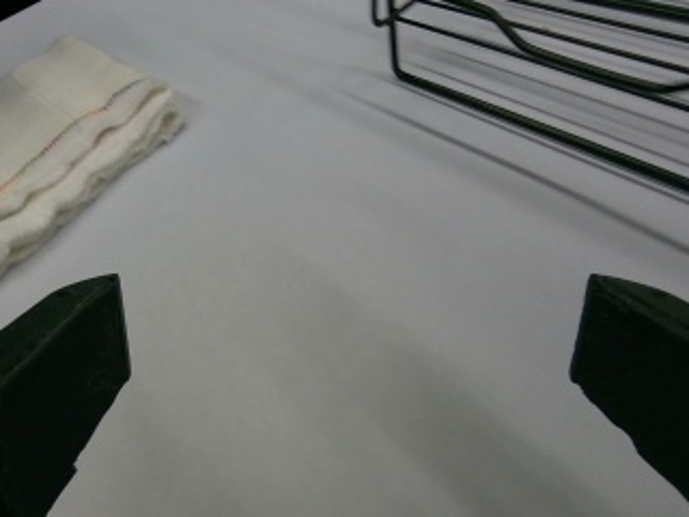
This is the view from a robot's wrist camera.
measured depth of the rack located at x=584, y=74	23.3 cm
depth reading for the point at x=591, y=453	13.7 cm
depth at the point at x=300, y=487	13.9 cm
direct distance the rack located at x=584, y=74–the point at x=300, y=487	22.3 cm
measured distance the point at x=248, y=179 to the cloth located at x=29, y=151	13.1 cm
